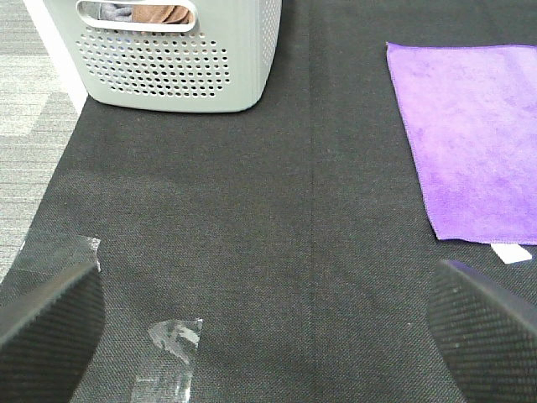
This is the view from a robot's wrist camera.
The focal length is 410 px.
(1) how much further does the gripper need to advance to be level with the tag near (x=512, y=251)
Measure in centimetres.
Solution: 22.1 cm
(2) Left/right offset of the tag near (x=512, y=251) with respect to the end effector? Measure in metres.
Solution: right by 0.221 m
